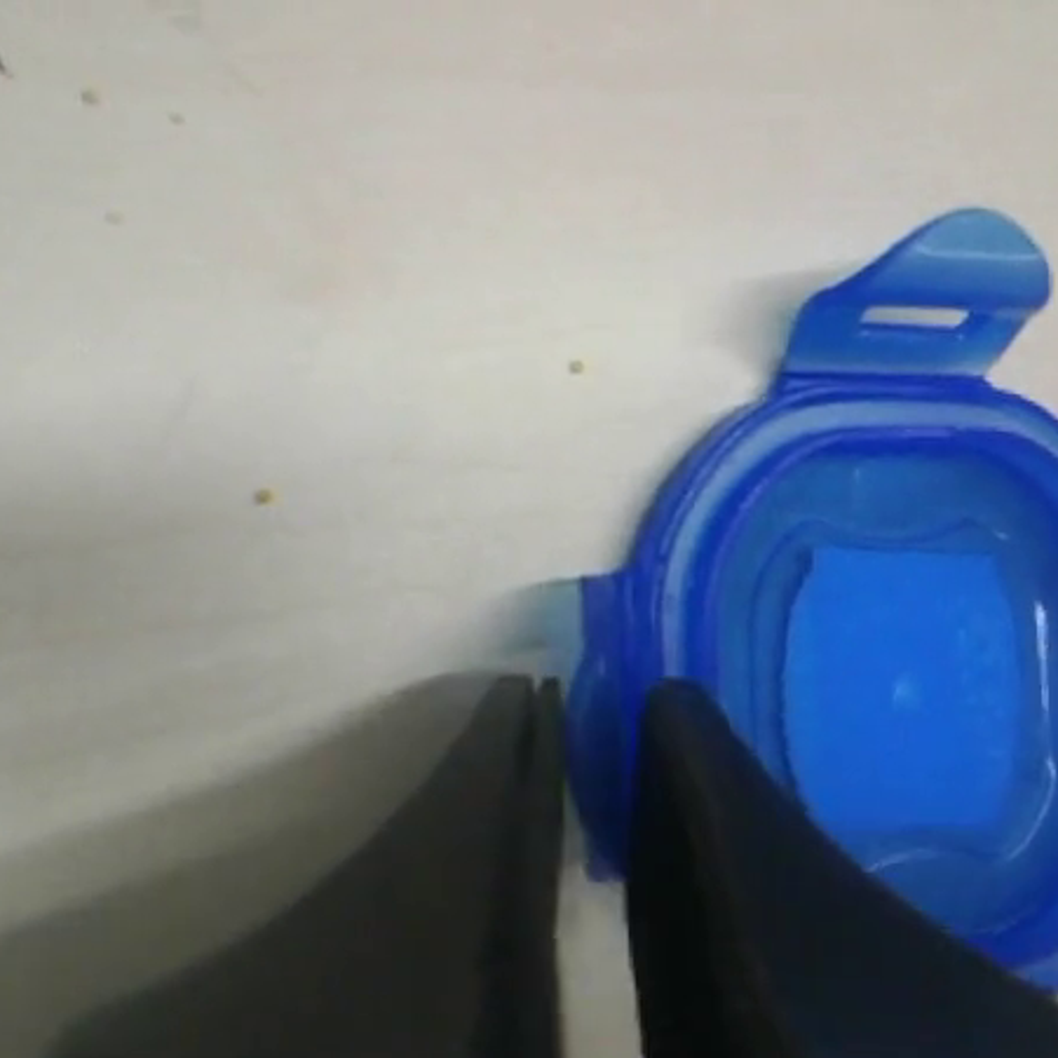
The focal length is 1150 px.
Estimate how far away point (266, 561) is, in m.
0.13
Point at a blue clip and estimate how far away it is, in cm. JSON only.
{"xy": [948, 299], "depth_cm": 14.4}
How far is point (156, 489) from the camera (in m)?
0.12
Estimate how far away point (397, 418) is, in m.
0.14
